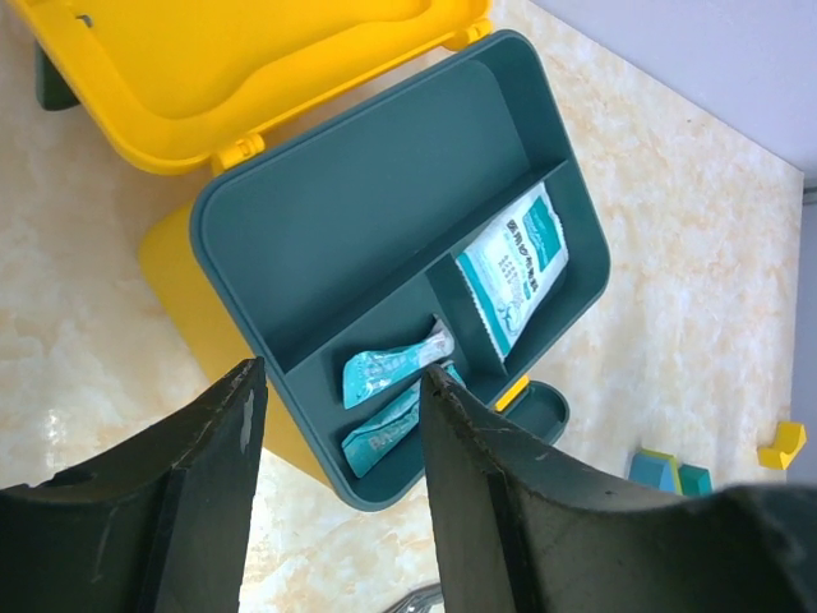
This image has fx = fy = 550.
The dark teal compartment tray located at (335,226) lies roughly 0.119 meters from the fingertips.
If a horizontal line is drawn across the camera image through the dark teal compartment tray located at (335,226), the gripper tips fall below it.
